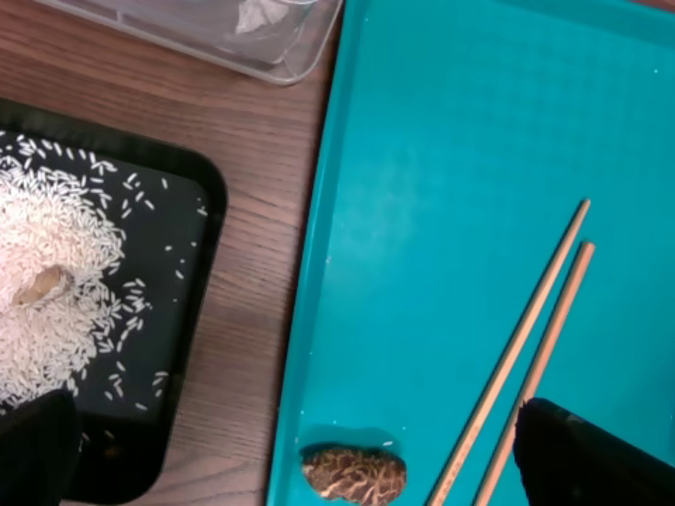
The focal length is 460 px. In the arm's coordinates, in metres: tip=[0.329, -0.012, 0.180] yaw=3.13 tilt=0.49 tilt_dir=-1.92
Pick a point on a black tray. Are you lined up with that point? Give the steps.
Black tray: pixel (179, 304)
Where the gripper would land: (245, 310)
Offset right in the picture ≈ -0.039 m
Offset up in the picture ≈ 0.005 m
Picture right, in the arm's axes = (cos(yaw), sin(yaw)) = (cos(3.13), sin(3.13)) = (-1.000, 0.012)
Picture up, in the arm's axes = (-sin(yaw), cos(yaw)) = (-0.012, -1.000)
Move = offset right * picture right + offset up * picture up = -0.039 * (-1.000, 0.012) + 0.005 * (-0.012, -1.000) = (0.039, -0.005) m
Goal = tip + move = (0.329, -0.012) + (0.039, -0.005) = (0.368, -0.017) m
Distance to move = sqrt(0.039^2 + (-0.005)^2) = 0.039 m
Lined up (within 0.02 m)? 0.039 >= 0.02, so no
